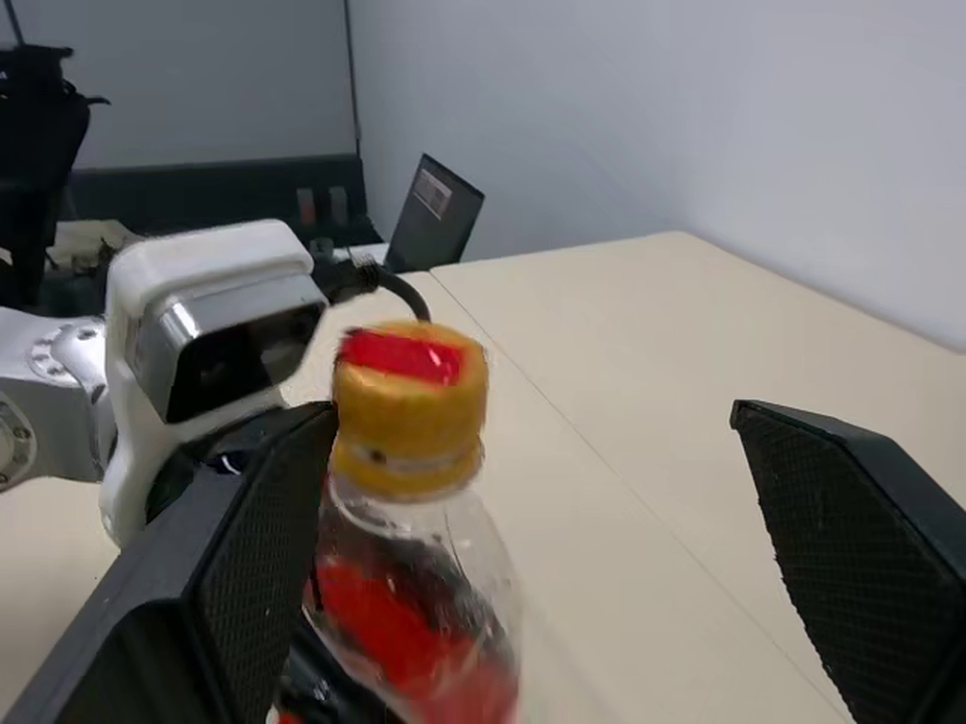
Operator: Whats the length of the red label at x=424, y=361
A rough figure will do.
Robot: 2cm
